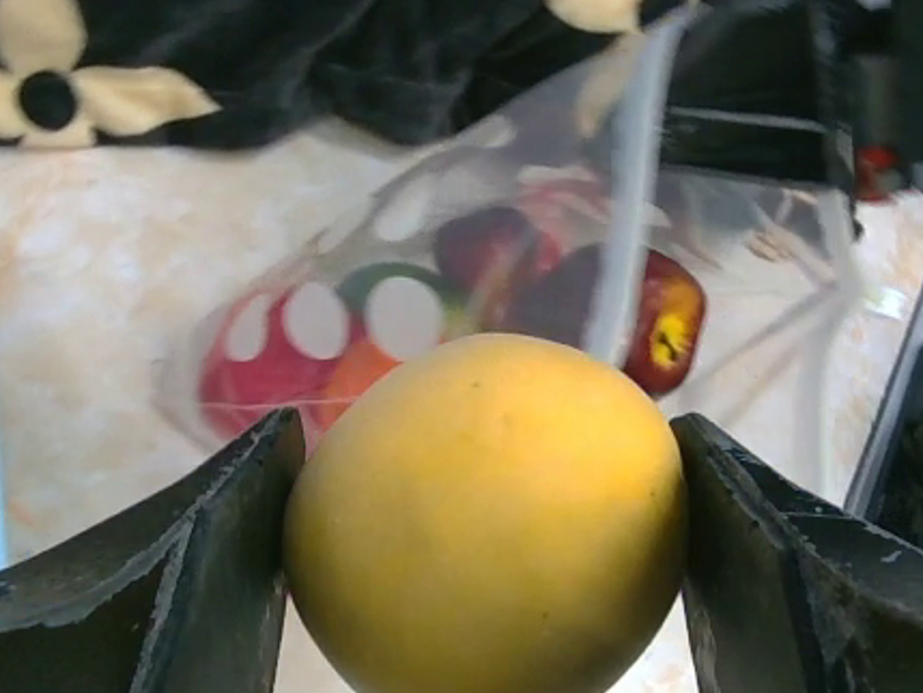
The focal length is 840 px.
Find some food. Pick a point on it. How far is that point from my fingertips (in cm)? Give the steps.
Where the fingertips would meet: at (489, 436), depth ~ 14.9 cm
Food: at (485, 552), depth ~ 10.4 cm
Ahead = object depth - fingertip depth = 10.4 - 14.9 = -4.5 cm
Right of the fingertips ~ -0.1 cm
Down from the fingertips ~ 0.8 cm
Straight-line distance = sqrt(ahead**2 + right**2 + down**2) = sqrt((-4.5)**2 + (-0.1)**2 + 0.8**2) = 4.6 cm
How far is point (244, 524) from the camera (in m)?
0.110
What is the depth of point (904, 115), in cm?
20.5
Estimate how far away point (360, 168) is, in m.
0.514
